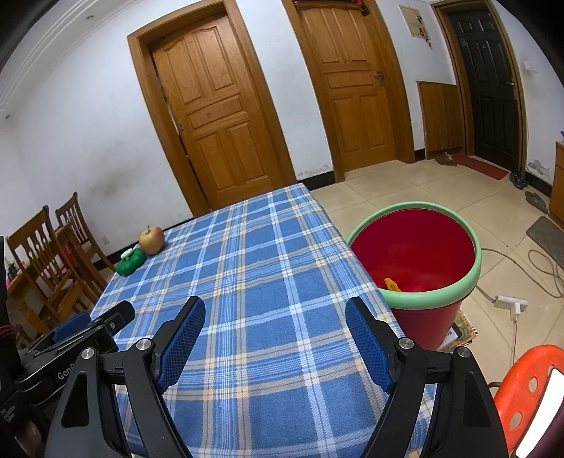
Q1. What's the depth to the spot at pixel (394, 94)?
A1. Approximately 1.58 meters

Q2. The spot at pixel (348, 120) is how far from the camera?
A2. Approximately 1.82 meters

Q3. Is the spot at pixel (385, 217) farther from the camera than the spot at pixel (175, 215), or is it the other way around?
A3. The spot at pixel (175, 215)

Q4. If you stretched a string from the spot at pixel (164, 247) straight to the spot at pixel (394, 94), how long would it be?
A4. Approximately 2.34 meters

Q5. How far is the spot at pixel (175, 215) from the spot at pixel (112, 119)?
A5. Approximately 1.14 meters

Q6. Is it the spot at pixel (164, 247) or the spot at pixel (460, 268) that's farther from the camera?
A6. The spot at pixel (164, 247)

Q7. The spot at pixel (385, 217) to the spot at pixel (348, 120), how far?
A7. Approximately 1.88 meters

